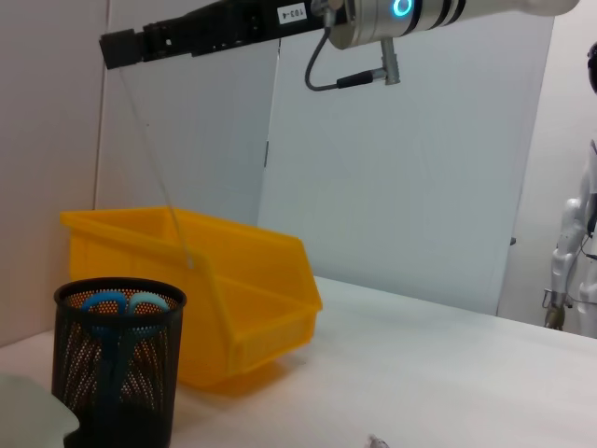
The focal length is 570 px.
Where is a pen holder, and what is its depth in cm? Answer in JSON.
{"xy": [115, 357], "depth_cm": 34.3}
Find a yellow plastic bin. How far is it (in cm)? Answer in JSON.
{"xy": [254, 305], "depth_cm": 58.1}
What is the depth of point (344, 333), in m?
0.667
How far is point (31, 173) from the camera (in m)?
0.514
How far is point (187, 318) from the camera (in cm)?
46.8
